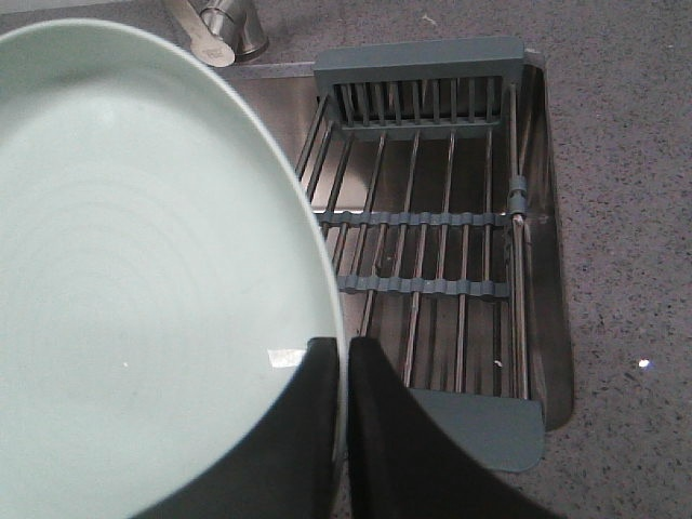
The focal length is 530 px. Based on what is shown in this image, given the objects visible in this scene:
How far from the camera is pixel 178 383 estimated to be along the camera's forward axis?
0.498 ft

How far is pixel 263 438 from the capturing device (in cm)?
7.6

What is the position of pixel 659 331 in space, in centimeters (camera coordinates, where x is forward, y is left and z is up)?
(29.0, -16.6, -4.6)

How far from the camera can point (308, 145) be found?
48.4 centimetres

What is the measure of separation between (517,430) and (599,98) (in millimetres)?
285

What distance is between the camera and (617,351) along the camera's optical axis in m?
0.287

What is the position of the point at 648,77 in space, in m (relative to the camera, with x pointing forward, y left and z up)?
(0.415, -0.230, 0.130)

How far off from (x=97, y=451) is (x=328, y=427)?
107mm

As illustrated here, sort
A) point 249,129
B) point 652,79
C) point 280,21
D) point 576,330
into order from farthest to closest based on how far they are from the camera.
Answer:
point 280,21 > point 652,79 > point 576,330 > point 249,129

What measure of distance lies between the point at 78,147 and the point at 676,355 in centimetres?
29.3

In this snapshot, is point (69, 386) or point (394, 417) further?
point (69, 386)

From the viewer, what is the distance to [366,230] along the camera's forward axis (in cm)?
41.4

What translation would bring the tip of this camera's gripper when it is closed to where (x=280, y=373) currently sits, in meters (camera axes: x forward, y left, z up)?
(0.023, 0.018, -0.004)

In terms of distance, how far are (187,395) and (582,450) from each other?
208mm

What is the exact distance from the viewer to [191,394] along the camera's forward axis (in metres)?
0.150

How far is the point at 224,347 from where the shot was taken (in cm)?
14.9

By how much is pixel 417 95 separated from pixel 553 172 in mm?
159

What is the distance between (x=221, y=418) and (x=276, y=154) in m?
0.074

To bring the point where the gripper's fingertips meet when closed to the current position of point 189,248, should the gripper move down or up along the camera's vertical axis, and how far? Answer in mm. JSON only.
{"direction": "up", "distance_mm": 29}

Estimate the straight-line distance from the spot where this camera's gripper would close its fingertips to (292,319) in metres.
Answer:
0.031

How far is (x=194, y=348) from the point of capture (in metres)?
0.152

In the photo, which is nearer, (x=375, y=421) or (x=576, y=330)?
(x=375, y=421)

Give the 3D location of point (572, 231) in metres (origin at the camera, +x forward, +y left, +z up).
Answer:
(0.334, -0.139, 0.009)

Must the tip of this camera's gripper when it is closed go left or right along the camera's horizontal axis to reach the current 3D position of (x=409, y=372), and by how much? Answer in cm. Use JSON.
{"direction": "right", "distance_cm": 3.8}

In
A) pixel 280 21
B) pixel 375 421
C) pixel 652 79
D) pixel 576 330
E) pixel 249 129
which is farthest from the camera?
pixel 280 21

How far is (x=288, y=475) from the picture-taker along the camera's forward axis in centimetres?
6.7
